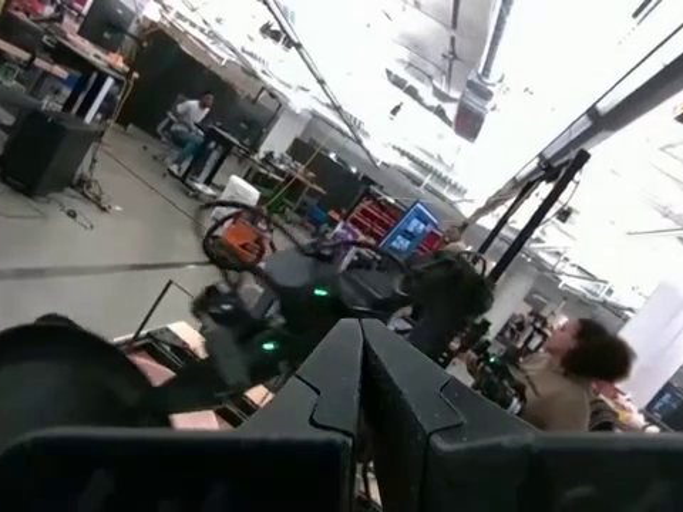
Estimate how far from the lens point (185, 138) is.
approximately 5.36 m
Estimate how far from the lens point (396, 487) is.
approximately 0.07 m
Estimate how far from the lens point (539, 300) is.
approximately 4.80 m
Estimate how far from the lens point (572, 53) is.
approximately 3.26 m
Estimate how far from the lens point (256, 339) is.
approximately 0.45 m
Estimate how far from the lens point (218, 128) is.
approximately 5.27 m
How much is the distance from point (396, 487) to point (256, 339)?
approximately 0.39 m
